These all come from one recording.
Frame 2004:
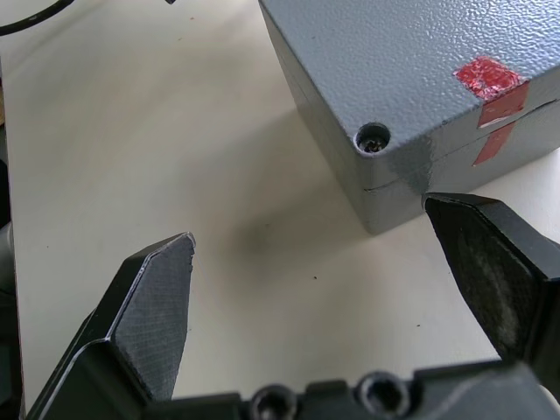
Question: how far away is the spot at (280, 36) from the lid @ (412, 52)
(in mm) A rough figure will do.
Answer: 34

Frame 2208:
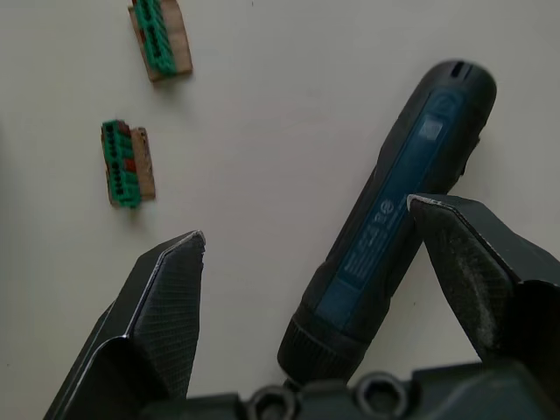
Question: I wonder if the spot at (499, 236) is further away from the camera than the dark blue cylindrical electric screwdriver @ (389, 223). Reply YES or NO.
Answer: NO

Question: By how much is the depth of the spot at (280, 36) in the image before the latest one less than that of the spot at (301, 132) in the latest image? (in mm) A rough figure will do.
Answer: 74

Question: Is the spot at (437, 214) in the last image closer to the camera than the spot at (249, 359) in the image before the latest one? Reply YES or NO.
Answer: YES

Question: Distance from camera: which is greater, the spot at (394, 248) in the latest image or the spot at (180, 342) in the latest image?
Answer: spot at (394, 248) in the latest image

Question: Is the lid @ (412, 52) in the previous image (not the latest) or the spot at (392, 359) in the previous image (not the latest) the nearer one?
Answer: lid @ (412, 52) in the previous image (not the latest)

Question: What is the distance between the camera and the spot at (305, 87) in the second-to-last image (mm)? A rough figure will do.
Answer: 91

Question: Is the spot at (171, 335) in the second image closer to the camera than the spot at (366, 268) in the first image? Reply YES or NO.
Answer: YES

